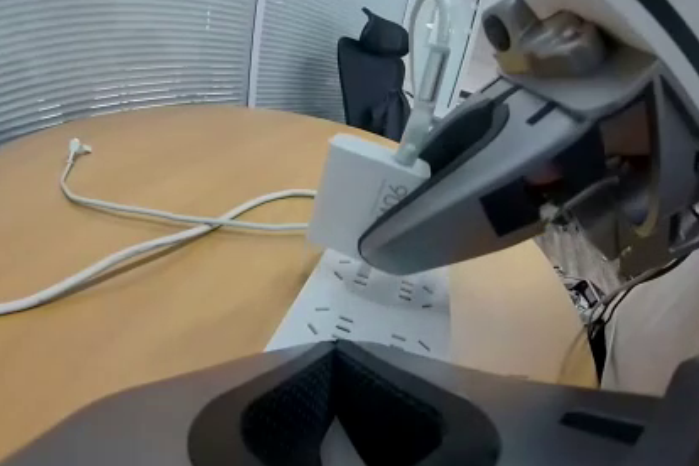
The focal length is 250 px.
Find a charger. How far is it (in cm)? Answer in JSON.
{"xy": [365, 183], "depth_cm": 11.3}
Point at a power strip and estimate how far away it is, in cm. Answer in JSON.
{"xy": [346, 299], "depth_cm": 13.4}
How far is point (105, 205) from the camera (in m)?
0.187
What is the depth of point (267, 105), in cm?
93.0
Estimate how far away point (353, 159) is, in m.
0.110
